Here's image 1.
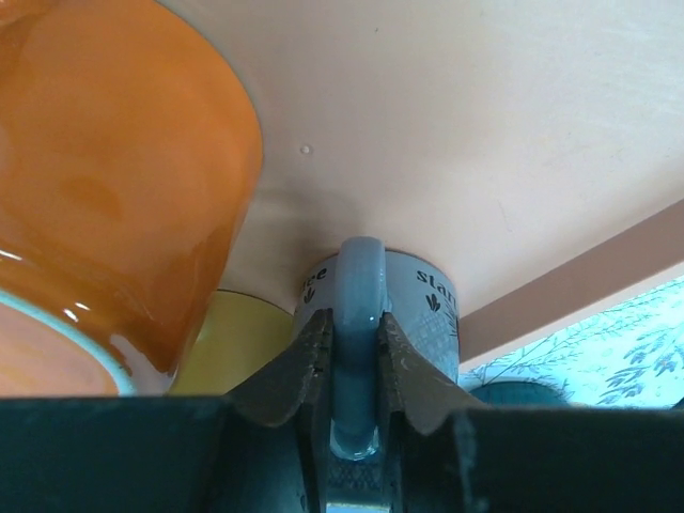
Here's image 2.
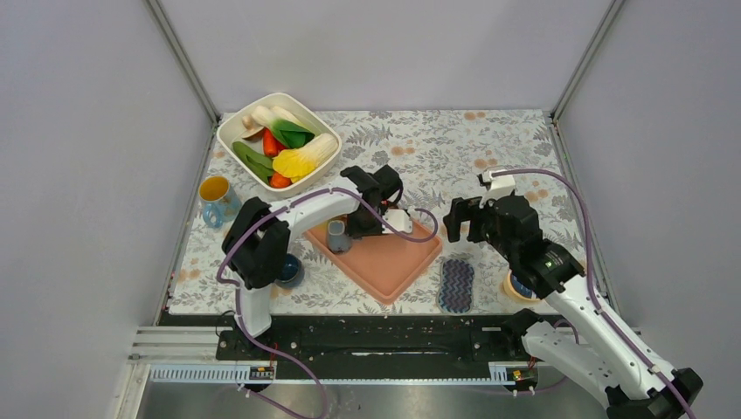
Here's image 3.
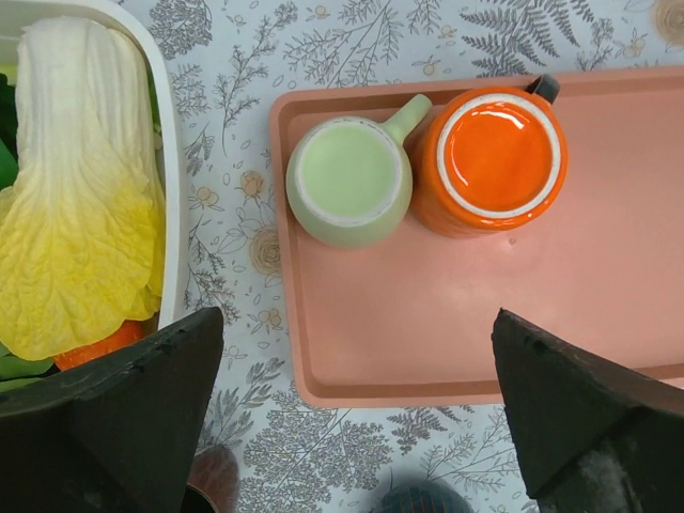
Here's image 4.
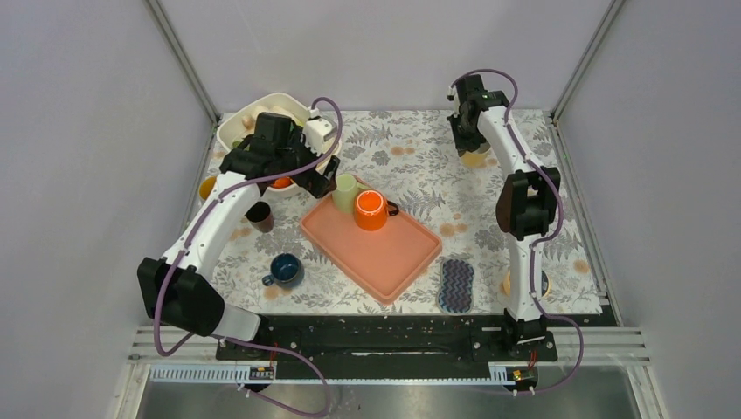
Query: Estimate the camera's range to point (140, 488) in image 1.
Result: 3.1 centimetres
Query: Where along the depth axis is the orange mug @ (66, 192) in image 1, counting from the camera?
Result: 8.2 centimetres
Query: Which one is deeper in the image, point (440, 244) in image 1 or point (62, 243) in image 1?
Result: point (440, 244) in image 1
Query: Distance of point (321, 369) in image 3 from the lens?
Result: 34.8 centimetres
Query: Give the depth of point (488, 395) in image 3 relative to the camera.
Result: 31.9 centimetres
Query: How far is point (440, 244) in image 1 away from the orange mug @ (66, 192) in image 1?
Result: 12.7 centimetres
